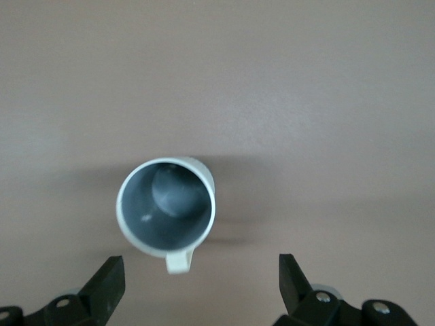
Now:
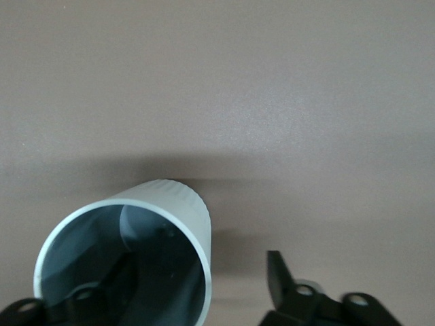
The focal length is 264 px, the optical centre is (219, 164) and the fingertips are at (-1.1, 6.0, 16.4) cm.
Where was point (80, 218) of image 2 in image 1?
[143, 169]
